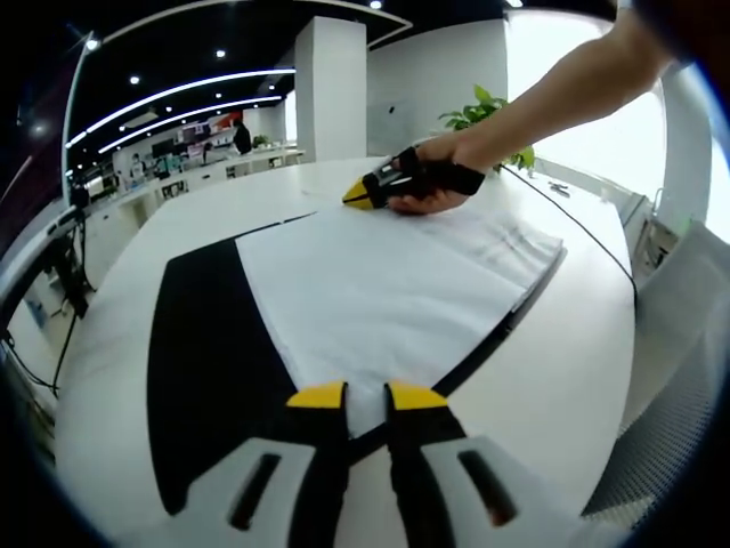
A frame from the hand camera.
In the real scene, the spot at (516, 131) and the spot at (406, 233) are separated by 0.179 m, point to point.
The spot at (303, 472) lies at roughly 0.047 m from the camera.
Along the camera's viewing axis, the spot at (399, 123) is 2.931 m out.
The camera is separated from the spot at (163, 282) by 0.210 m.
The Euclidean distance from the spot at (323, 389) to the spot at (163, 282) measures 0.252 m.
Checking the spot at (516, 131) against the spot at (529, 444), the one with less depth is the spot at (529, 444).
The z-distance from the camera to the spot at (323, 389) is 0.100 m.
